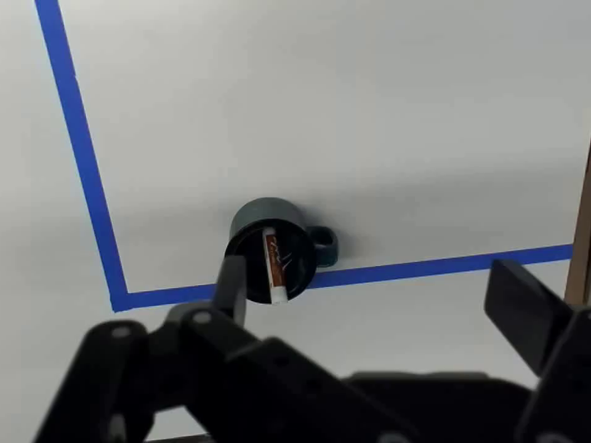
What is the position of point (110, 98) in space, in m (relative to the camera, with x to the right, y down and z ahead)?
(-0.206, -0.138, 0.497)

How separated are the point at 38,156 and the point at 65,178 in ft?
0.121

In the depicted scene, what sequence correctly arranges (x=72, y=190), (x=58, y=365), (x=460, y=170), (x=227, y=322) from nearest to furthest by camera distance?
(x=227, y=322) → (x=72, y=190) → (x=460, y=170) → (x=58, y=365)

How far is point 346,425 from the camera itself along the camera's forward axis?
7.2cm

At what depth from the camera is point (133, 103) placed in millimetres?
501

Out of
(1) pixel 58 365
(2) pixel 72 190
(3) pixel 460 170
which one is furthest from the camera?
(1) pixel 58 365

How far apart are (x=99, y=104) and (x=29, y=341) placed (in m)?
0.342

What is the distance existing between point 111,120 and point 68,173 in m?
0.084

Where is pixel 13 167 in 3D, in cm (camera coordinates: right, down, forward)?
(-32.8, -6.3, 51.4)

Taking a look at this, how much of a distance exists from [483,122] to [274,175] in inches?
10.19

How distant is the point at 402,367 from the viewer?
0.676 m

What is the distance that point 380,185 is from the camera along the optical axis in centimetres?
56.9

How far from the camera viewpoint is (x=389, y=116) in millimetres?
537

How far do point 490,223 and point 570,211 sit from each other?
108mm

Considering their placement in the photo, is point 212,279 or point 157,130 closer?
point 157,130

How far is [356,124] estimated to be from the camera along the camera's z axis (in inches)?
21.15

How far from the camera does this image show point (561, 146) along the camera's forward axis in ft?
1.885

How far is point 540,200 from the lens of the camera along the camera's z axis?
60.1cm

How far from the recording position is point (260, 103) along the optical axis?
0.516 m

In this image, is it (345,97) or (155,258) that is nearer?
(345,97)

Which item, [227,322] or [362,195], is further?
[362,195]

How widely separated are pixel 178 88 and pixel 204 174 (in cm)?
10.3

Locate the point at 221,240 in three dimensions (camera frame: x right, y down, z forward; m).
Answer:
(-0.095, 0.024, 0.575)
